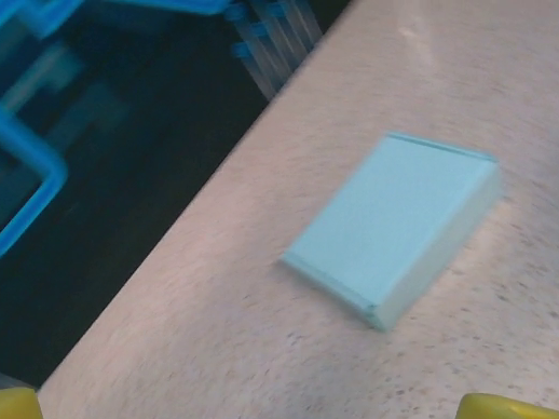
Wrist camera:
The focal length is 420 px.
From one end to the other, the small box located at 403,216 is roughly 0.152 m.
